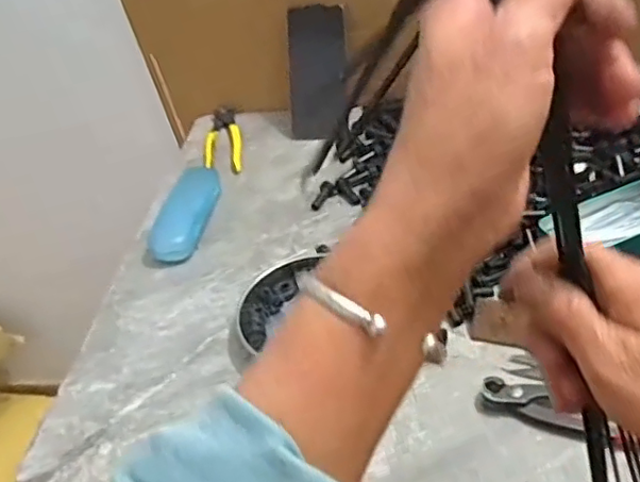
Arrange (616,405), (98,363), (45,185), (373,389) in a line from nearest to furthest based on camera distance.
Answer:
(373,389) < (616,405) < (98,363) < (45,185)

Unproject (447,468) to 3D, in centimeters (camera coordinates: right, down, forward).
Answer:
(9.4, 16.8, 47.0)

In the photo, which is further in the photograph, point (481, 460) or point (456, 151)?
point (481, 460)

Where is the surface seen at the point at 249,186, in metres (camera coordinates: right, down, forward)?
(-0.086, -0.066, 0.792)

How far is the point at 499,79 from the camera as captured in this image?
0.680ft

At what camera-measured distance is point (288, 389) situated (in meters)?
0.22

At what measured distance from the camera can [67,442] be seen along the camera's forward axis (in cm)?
52.8

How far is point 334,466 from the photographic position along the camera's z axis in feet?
0.76

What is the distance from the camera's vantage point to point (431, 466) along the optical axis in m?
0.47

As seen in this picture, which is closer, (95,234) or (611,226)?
(611,226)

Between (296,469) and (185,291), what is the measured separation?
466 millimetres

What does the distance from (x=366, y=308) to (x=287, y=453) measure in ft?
0.18

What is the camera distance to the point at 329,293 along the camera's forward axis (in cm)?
22.2

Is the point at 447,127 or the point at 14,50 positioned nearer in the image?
the point at 447,127

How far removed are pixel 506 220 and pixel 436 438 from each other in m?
0.30

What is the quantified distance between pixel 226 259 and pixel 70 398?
0.21m

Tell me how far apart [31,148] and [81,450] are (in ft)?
3.68

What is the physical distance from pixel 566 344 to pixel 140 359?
41.5 centimetres

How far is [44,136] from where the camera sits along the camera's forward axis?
4.632ft

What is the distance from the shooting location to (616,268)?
282mm

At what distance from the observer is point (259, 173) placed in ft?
2.69

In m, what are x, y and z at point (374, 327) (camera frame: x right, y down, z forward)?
(0.019, 0.029, 0.217)

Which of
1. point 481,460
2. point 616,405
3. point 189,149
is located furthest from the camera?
point 189,149
